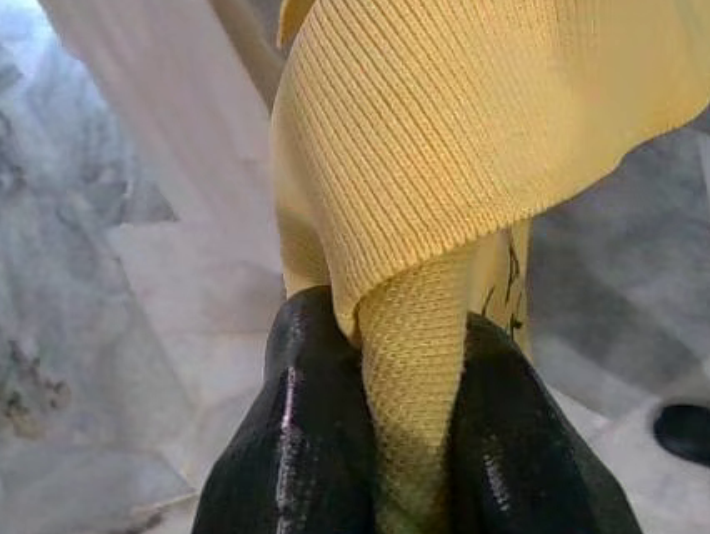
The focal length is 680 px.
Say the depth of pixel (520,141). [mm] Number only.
72
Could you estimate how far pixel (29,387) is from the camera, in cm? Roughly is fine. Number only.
99
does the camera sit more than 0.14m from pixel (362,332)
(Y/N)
N
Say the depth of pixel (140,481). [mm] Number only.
887
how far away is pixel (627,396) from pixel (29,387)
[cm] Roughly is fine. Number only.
83
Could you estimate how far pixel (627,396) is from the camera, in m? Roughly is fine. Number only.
0.81
